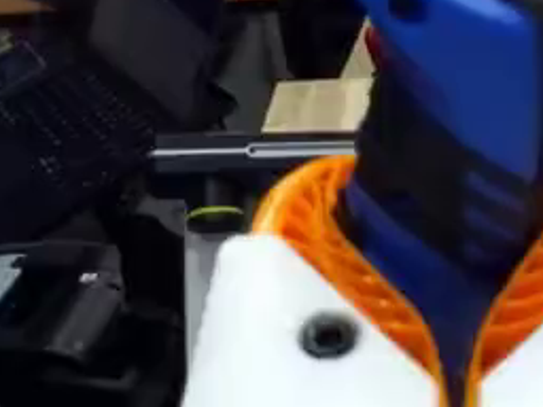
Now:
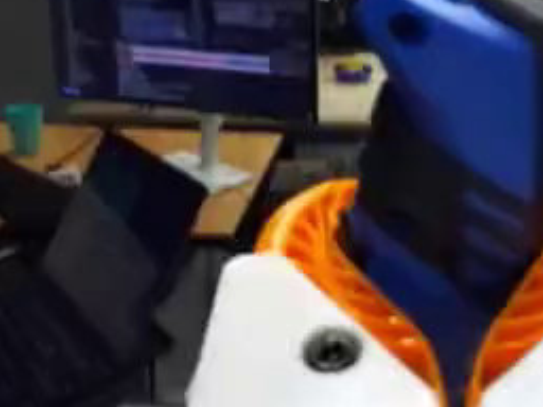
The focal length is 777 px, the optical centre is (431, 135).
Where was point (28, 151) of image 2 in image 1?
out of view
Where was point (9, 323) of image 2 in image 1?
[69, 98]
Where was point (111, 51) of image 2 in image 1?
out of view
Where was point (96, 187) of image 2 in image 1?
out of view
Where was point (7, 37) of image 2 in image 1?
out of view
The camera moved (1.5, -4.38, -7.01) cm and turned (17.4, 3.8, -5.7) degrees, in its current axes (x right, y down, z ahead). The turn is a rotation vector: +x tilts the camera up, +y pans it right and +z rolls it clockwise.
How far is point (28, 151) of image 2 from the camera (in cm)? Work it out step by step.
In image 1: out of view, so can't triangulate
Depth ≈ 178.3 cm
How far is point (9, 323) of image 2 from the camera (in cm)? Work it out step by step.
In image 1: (69, 98)
Lens distortion: small
With the camera's turn undone = (69, 98) rotated by (-17.4, -3.8, 5.7) degrees = (-13, 299)
Parallax in y = 299 - 323 = -24 px
Pixels from centre = 299 - 135 = 164 px
Depth = (focal length × move down - pixels from centre × move ahead) / parallax = (777 × (-4.38) - 164 × (-7.01)) / (-24) = (-3403.26 - (-1149.64)) / (-24) = -2253.62 / (-24) = 93.9 cm
